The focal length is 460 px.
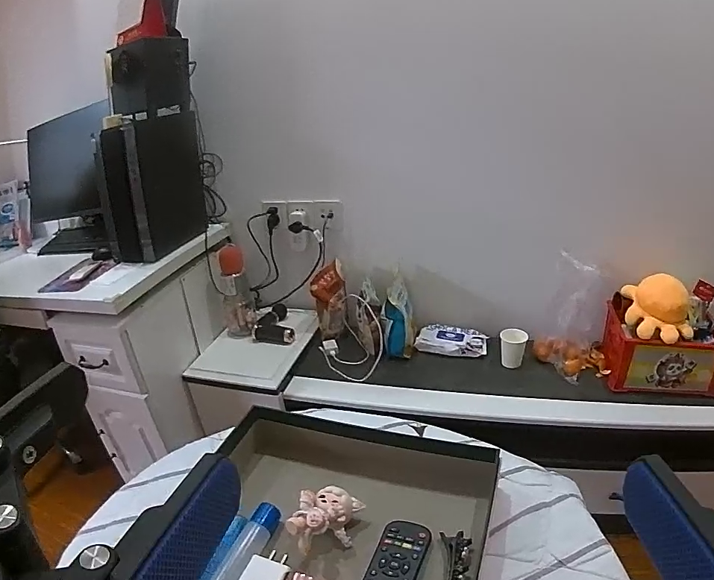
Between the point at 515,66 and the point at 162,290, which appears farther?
the point at 162,290

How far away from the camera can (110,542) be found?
0.39 meters

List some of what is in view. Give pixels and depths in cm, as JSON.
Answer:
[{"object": "blue-capped tube", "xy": [246, 546], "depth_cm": 36.7}, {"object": "paper cup", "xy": [512, 347], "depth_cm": 113.3}, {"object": "orange plush", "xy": [656, 332], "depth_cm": 94.0}, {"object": "low cabinet", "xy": [511, 396], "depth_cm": 104.5}, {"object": "hair clip", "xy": [452, 575], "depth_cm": 33.4}, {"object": "pink doll", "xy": [325, 512], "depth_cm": 37.7}]

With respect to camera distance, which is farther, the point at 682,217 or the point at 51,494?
the point at 51,494

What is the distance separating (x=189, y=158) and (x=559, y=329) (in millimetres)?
1129

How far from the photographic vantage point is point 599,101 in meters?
0.97

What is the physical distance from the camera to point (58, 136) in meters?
1.29

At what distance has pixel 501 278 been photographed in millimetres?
1226

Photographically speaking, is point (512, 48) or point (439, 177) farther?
point (439, 177)

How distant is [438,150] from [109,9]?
1.28 meters

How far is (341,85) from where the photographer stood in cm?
115.6

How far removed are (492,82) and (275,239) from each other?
0.76 metres

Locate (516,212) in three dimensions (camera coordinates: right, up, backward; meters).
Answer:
(0.413, 0.211, -1.146)

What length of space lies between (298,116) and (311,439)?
0.99 metres

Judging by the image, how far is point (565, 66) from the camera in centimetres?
96.7

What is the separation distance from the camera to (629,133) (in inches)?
38.49

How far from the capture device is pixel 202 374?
1187mm

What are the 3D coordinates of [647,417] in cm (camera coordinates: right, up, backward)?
(69.1, -30.0, -91.5)
